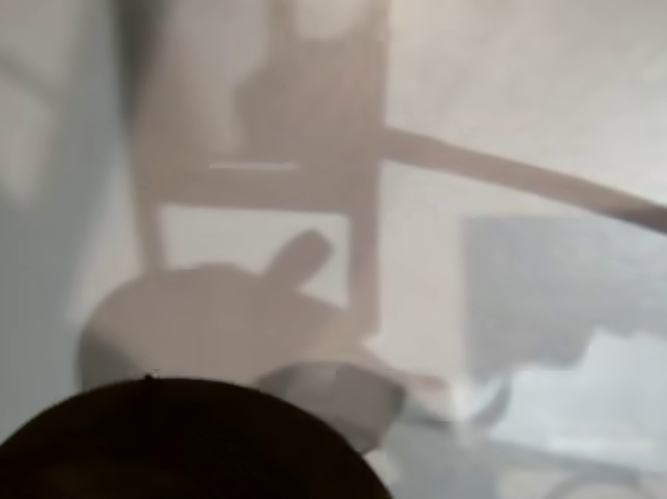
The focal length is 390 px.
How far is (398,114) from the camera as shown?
0.370ft

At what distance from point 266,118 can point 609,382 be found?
0.434 feet

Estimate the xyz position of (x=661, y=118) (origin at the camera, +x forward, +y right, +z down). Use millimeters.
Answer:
(95, 83, -33)

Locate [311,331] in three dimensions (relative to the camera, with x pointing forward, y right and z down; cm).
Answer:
(13.5, -0.8, 2.9)

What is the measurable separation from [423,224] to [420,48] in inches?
1.83

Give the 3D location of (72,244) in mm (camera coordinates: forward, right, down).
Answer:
(154, -94, -1)

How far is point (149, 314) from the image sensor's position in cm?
15.2

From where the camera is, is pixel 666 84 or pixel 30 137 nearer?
pixel 666 84

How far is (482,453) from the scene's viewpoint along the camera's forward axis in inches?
4.96

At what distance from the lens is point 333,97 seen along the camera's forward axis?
11.7 centimetres

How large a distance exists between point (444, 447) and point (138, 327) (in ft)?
0.403

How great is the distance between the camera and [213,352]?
14.8 cm

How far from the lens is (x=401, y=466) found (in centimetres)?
13.6

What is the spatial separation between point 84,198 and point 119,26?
57 millimetres

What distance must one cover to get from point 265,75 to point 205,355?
98mm

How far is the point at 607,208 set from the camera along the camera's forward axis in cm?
10.2

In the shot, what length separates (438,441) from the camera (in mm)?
130

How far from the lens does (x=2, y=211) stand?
0.159 m

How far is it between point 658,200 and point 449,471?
110 millimetres

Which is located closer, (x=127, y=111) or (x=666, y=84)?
(x=666, y=84)
